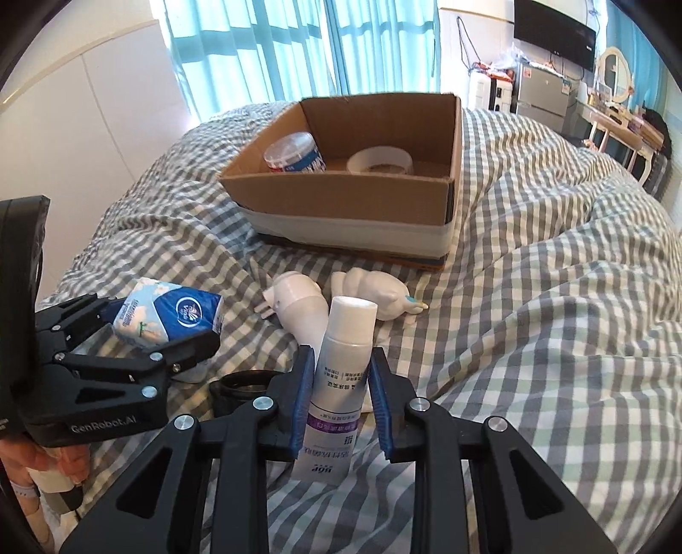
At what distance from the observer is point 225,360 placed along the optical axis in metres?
0.20

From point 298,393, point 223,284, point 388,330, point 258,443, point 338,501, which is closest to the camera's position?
point 258,443

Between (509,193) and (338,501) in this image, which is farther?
(509,193)

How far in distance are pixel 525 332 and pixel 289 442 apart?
6.58 inches

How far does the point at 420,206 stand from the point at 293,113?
0.24 meters

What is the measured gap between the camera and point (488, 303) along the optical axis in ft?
0.62

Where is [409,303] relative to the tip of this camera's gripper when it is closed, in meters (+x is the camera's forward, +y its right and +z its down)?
(0.071, 0.052, -0.023)

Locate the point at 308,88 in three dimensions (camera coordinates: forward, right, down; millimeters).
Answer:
(1448, -225, -1375)

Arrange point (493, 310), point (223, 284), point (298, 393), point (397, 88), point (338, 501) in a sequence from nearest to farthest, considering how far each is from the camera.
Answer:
point (298, 393) < point (338, 501) < point (493, 310) < point (223, 284) < point (397, 88)

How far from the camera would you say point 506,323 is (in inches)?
6.15

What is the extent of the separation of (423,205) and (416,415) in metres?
0.15

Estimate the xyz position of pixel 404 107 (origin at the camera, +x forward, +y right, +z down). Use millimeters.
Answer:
(263, 78, -220)

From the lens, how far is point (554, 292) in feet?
0.47

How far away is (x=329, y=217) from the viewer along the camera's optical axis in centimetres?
21.9

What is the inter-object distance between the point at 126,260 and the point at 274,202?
0.17 m

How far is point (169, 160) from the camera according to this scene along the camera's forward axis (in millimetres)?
426

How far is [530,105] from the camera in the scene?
1.08 metres

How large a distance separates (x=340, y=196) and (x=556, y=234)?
25.3cm

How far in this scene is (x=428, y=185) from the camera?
0.515 feet

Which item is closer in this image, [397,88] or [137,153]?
[137,153]

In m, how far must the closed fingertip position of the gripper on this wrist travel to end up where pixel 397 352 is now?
0.08

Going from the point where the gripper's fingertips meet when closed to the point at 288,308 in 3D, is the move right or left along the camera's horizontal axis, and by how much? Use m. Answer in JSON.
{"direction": "left", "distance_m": 0.043}

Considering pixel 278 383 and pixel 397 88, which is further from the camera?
pixel 397 88

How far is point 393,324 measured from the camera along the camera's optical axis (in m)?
0.22

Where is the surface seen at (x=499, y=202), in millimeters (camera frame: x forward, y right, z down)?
(261, 189, -99)

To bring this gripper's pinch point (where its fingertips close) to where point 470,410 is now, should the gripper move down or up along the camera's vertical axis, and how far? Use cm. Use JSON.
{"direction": "down", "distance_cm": 3.5}

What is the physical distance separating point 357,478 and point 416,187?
0.18 metres
